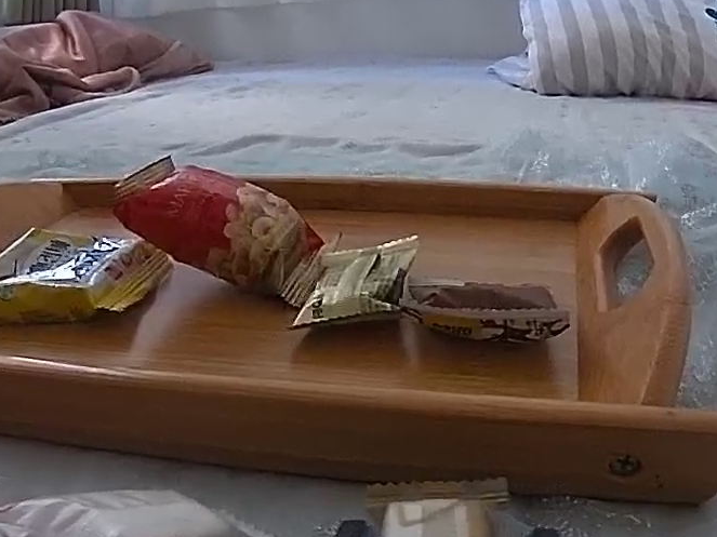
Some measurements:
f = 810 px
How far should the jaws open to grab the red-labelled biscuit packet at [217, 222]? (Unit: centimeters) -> About 4cm, judging by the image.
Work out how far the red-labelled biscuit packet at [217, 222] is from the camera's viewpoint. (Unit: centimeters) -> It's roughly 30cm from the lens.
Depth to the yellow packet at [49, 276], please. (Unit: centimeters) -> The yellow packet at [49, 276] sits about 30cm away.
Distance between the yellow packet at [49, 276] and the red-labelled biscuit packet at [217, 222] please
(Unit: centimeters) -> 7cm
